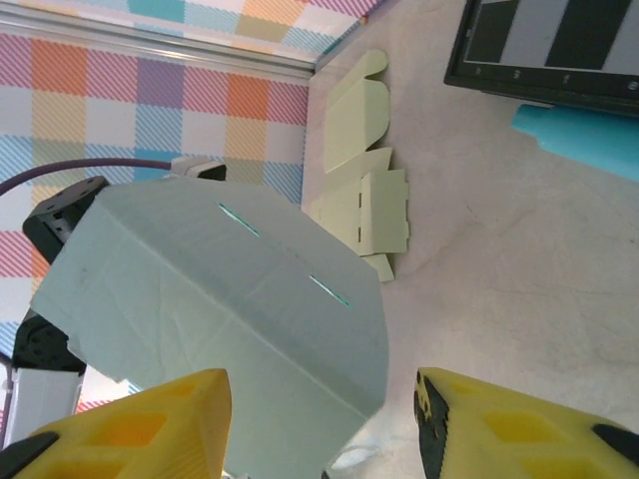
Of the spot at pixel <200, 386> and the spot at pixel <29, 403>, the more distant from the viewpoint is the spot at pixel <29, 403>.
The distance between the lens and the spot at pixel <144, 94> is 771 mm.
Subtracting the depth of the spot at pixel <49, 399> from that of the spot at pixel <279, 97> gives 500 mm.
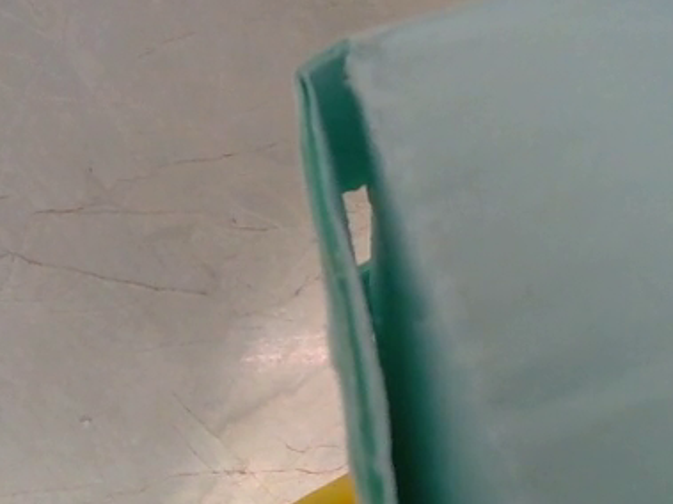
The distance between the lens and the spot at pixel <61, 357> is 234 mm.
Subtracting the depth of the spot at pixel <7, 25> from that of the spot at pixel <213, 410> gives 40 mm.
